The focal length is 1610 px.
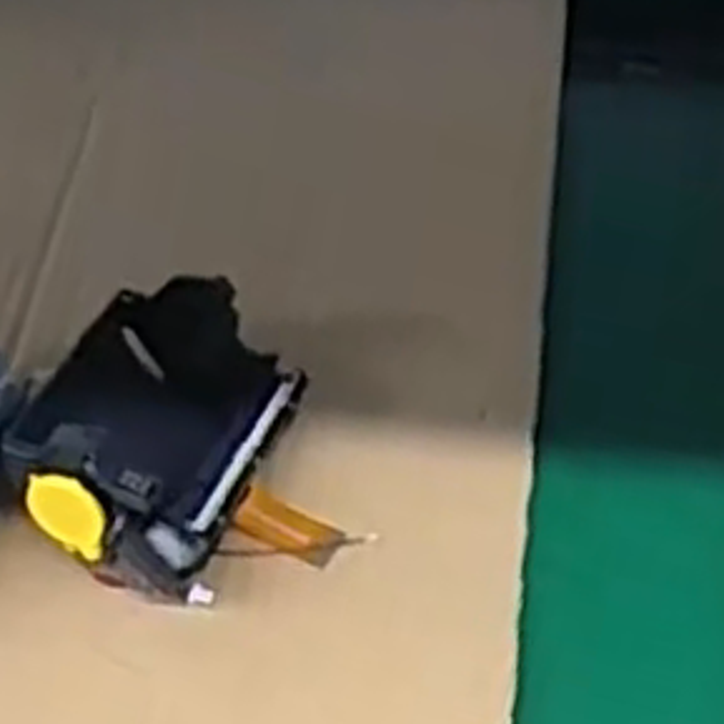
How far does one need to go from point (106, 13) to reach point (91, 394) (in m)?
0.189

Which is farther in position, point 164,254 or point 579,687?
point 164,254

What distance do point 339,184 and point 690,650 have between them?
19.2 cm

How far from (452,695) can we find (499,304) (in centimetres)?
12.7

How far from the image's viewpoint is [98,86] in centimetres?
52.1

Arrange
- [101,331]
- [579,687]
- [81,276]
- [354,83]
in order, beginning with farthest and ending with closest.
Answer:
[354,83] > [81,276] > [101,331] > [579,687]

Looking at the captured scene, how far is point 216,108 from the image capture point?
0.522 meters

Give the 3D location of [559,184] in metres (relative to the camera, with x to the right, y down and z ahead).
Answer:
(0.060, -0.054, 0.488)

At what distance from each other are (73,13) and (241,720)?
0.266 m

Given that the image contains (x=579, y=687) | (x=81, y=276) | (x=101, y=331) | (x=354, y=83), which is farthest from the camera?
(x=354, y=83)

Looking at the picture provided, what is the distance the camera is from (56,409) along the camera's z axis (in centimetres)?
38.7

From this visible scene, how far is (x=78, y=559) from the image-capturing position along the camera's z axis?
0.391 metres

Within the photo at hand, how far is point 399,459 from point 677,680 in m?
0.091

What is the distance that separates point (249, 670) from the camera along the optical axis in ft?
1.264

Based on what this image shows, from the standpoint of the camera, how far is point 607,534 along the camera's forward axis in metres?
0.407

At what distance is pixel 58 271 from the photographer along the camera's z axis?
0.473 meters

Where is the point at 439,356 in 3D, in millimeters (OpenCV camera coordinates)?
(21, -1, 444)

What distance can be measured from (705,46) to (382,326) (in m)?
0.167

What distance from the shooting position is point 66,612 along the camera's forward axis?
0.392 meters

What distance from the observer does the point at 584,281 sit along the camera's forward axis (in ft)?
1.515

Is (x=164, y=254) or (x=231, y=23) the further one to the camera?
(x=231, y=23)

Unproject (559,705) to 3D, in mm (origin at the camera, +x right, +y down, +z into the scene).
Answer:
(46, 80, 374)
